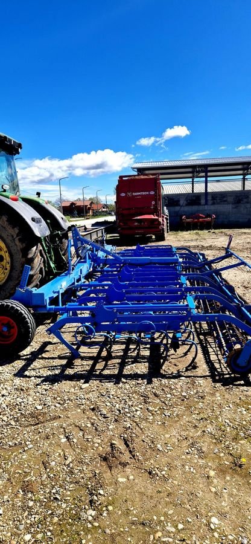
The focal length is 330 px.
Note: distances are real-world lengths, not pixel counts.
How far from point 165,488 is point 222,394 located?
111 centimetres

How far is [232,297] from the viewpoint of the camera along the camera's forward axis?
13.0 feet

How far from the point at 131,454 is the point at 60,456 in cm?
49

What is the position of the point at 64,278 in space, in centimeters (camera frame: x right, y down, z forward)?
(-81, 9, 432)

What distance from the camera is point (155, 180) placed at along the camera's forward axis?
42.8 feet

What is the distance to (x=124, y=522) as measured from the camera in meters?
1.77

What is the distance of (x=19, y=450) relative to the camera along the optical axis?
2.31 m

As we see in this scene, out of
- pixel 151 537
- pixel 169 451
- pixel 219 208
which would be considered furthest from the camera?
pixel 219 208

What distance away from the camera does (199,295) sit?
3.74m

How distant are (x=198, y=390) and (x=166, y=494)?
1.12 m

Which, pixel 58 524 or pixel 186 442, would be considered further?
pixel 186 442

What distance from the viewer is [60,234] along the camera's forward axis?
5.46 metres

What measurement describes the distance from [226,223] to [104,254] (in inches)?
592

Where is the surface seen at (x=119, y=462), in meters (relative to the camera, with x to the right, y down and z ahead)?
(-0.04, 1.26, 2.19)

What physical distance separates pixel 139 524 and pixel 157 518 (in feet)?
0.33

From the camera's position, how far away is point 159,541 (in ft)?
5.46

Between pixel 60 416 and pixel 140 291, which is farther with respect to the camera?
pixel 140 291

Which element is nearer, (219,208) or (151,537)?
(151,537)

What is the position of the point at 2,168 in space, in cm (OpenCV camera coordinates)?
(-190, -159, 507)

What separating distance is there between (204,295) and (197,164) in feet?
65.7

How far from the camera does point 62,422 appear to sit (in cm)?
258

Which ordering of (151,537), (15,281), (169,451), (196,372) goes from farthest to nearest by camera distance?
(15,281) > (196,372) > (169,451) > (151,537)

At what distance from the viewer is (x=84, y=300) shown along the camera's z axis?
3830 millimetres
